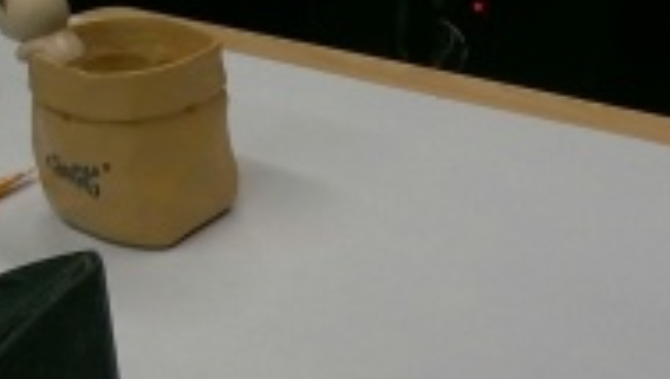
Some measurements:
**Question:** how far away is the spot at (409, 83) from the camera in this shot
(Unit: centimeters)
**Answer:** Roughly 55.6 cm.

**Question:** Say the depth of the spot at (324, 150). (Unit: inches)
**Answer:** Roughly 16.1 in.

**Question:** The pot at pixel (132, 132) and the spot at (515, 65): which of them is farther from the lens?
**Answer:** The spot at (515, 65).

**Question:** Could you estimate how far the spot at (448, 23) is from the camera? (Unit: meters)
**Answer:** Roughly 2.050 m.

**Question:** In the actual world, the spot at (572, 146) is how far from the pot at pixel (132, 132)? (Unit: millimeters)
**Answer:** Roughly 229 mm.

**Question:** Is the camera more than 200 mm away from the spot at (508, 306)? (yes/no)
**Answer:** Yes.

